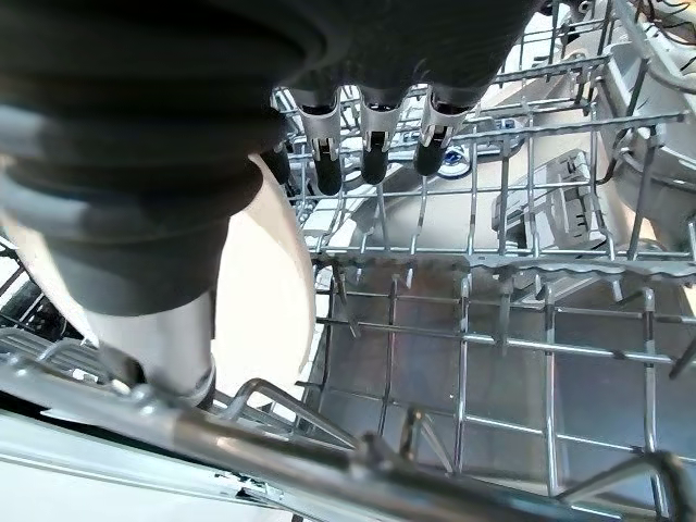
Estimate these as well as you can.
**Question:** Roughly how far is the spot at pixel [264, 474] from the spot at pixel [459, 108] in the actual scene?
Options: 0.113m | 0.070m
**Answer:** 0.113m

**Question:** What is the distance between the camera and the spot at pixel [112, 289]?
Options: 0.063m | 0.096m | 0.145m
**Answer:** 0.063m

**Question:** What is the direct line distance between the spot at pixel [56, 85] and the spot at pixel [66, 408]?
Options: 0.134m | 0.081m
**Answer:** 0.081m

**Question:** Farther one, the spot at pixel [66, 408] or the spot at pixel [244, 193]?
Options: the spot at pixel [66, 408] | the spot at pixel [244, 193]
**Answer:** the spot at pixel [66, 408]

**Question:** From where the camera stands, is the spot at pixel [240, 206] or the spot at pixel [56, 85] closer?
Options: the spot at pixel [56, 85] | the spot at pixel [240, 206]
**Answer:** the spot at pixel [56, 85]

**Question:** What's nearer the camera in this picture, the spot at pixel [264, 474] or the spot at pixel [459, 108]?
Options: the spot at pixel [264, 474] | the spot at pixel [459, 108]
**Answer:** the spot at pixel [264, 474]

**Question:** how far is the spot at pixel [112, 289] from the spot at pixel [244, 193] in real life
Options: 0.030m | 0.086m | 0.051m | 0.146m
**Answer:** 0.030m

